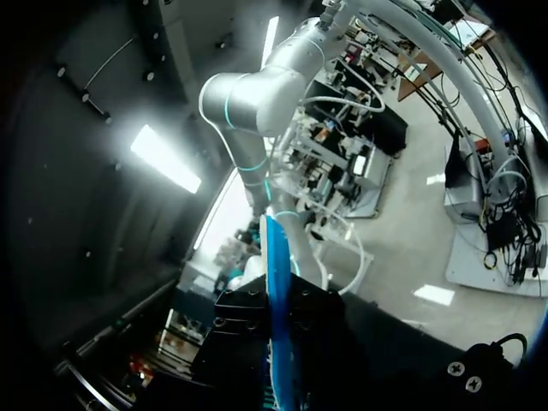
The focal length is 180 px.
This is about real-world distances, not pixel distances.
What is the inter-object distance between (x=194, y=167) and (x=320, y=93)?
3.087 metres

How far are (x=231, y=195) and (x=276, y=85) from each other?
481.3 cm

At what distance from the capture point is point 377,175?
1.672 meters

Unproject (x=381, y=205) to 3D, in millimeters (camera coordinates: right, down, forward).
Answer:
(1043, -48, 1646)

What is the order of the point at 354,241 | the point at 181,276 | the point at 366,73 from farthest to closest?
the point at 181,276
the point at 366,73
the point at 354,241

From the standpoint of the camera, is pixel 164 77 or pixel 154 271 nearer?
pixel 164 77

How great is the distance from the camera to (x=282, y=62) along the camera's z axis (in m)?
0.267

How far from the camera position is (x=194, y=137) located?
3.045m

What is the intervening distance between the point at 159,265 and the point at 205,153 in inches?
124.41

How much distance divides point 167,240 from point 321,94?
4.538m

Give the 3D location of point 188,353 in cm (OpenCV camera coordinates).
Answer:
(-223.9, 352.3, 299.9)

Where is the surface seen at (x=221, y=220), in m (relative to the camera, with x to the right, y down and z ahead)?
(-1.602, 0.272, 4.825)

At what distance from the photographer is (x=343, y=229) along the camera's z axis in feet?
7.083

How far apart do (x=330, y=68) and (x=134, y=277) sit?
22.310 feet

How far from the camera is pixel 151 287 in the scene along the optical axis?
3509 millimetres

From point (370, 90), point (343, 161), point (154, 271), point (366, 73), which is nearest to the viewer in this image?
point (343, 161)

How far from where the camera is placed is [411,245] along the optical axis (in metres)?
1.059

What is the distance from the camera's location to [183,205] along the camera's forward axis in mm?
4196

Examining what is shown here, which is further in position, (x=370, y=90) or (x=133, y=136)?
(x=370, y=90)

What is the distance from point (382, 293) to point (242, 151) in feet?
4.391

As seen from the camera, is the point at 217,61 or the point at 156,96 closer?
the point at 156,96

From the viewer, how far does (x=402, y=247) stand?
45.09 inches

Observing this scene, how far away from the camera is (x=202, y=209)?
4756 mm
